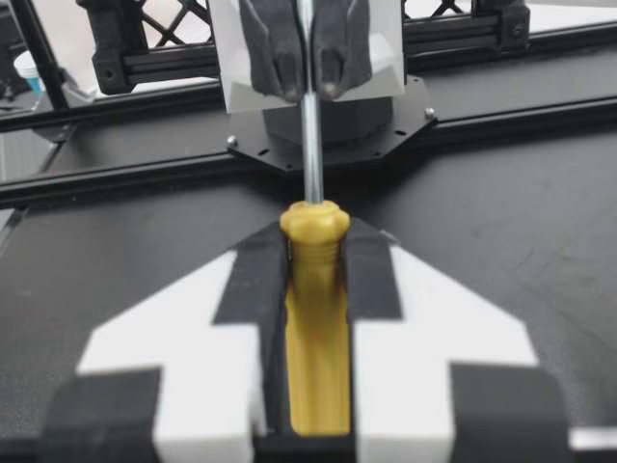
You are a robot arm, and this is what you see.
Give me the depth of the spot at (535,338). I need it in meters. roughly 0.386 meters
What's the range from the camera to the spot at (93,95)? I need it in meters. roughly 0.757 meters
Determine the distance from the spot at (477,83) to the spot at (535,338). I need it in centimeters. roughly 38.8 centimeters
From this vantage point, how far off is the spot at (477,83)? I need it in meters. roughly 0.689 meters
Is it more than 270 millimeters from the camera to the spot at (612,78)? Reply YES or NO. YES
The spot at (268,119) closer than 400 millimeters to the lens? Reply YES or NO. NO
